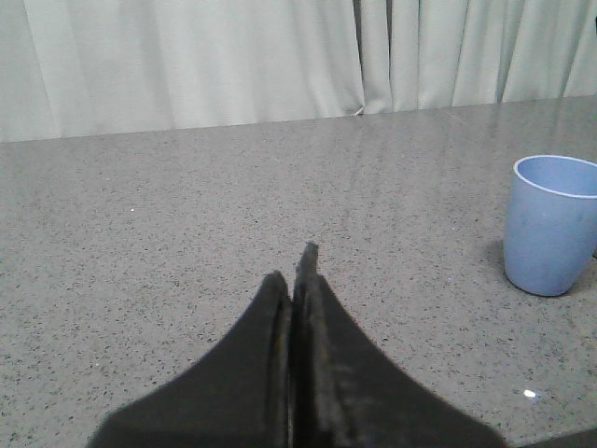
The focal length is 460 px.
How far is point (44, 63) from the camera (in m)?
0.702
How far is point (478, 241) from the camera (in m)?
0.479
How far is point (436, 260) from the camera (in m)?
0.449
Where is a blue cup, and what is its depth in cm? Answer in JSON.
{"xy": [550, 225], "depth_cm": 35.8}
